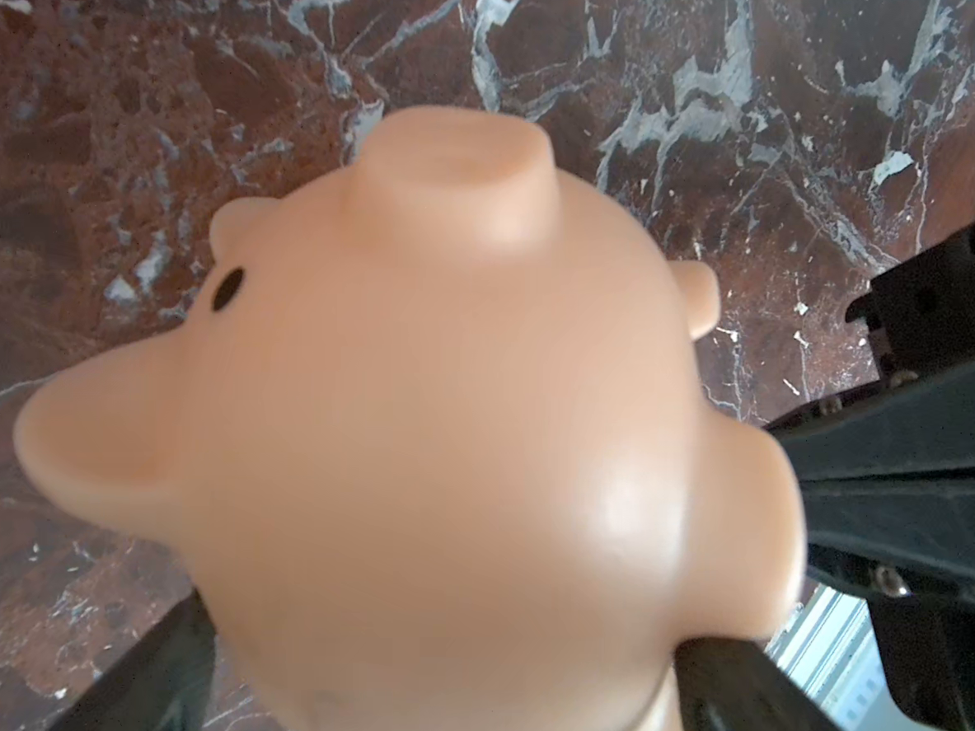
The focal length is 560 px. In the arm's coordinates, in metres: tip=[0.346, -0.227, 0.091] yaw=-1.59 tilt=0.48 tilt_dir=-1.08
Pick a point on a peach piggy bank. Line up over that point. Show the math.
Peach piggy bank: at (426, 504)
Spot straight below the gripper: (442, 625)
Offset right in the picture ≈ -0.011 m
Offset up in the picture ≈ 0.035 m
Picture right, in the arm's axes = (cos(yaw), sin(yaw)) = (cos(-1.59), sin(-1.59)) = (-0.019, -1.000)
Picture up, in the arm's axes = (-sin(yaw), cos(yaw)) = (1.000, -0.019)
Move = offset right × picture right + offset up × picture up = -0.011 × (-0.019, -1.000) + 0.035 × (1.000, -0.019) = (0.035, 0.010) m
Goal = tip + move = (0.346, -0.227) + (0.035, 0.010) = (0.381, -0.217) m
Length of the move = √(0.035² + 0.010²) = 0.036 m
Already lined up (within 0.02 m)? 0.036 ≥ 0.02, so no
